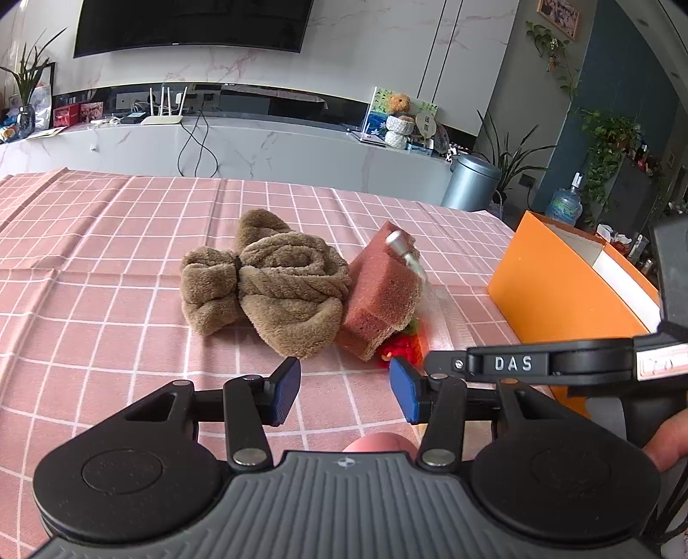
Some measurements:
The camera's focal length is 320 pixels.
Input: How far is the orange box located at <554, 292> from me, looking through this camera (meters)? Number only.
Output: 0.270
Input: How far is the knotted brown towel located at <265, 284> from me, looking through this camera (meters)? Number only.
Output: 0.213
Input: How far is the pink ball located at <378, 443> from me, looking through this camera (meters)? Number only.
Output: 0.145
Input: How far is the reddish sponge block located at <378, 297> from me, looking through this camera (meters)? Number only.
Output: 0.201
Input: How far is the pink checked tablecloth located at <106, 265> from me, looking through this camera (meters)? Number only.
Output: 0.252
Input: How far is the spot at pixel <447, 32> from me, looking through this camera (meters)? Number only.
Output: 1.280
